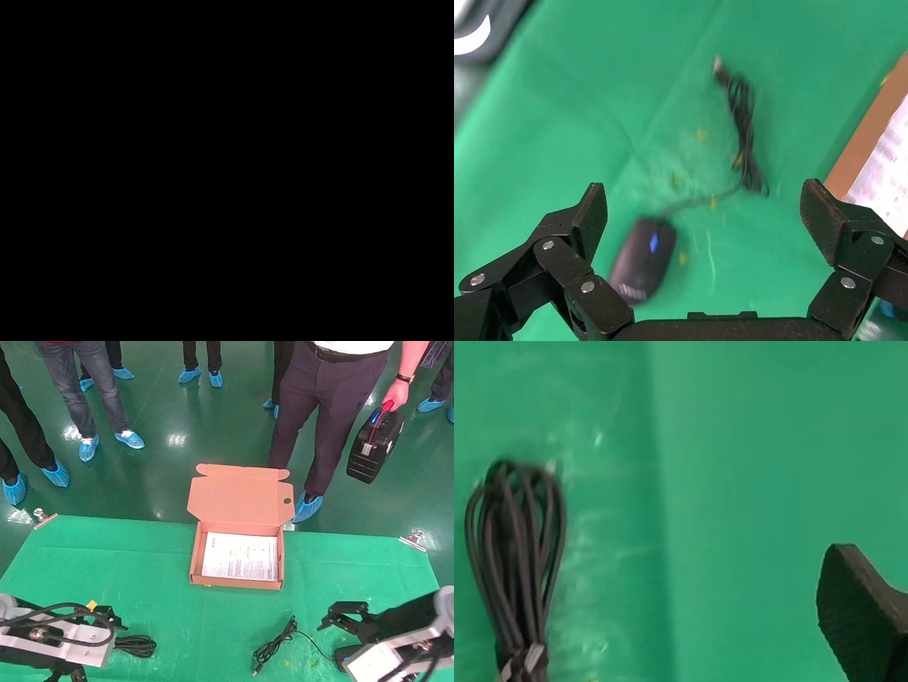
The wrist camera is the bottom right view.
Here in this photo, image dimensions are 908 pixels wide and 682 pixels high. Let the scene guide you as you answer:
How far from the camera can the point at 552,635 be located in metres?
0.297

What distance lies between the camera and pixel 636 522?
0.293 metres

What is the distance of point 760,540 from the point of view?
29.6 cm

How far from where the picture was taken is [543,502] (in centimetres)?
28.5

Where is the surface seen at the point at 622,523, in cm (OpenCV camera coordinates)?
(-2.8, 0.6, 29.3)

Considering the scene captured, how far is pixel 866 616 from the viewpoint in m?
0.140

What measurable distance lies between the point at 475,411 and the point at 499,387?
1.6 cm

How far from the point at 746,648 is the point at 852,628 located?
160 millimetres

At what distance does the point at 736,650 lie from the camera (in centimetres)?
30.1

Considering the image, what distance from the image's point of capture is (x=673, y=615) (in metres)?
0.298

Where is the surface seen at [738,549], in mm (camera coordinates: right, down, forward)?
(25, 18, 296)

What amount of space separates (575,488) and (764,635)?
0.370ft

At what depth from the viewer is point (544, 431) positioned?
0.945ft

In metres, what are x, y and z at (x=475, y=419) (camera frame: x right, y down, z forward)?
(-0.098, -0.044, 0.286)

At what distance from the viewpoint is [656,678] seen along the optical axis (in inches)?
11.83

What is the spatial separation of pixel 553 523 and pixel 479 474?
0.145 ft

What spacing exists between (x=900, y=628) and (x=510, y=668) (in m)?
0.193

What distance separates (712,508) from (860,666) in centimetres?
15.8
